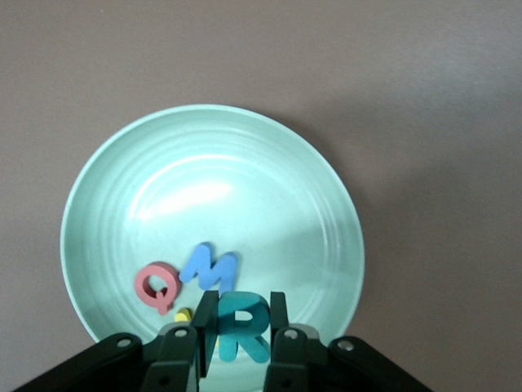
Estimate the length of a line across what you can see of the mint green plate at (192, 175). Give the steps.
Physical size ~ 19.2 cm
Opposite edges: (63, 222), (359, 224)
Size in pixels = sqrt((359 - 63)**2 + (224 - 222)**2) = 296 px
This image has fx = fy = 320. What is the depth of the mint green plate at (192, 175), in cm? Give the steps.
Distance from the camera = focal length * physical size / size in pixels = 320 * 19.2 / 296 = 20.8 cm
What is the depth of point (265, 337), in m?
0.176
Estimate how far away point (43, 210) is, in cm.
23.6
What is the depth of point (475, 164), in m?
0.210
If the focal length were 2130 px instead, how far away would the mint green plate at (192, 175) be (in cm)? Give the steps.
Distance from the camera = focal length * physical size / size in pixels = 2130 * 19.2 / 296 = 138.2 cm
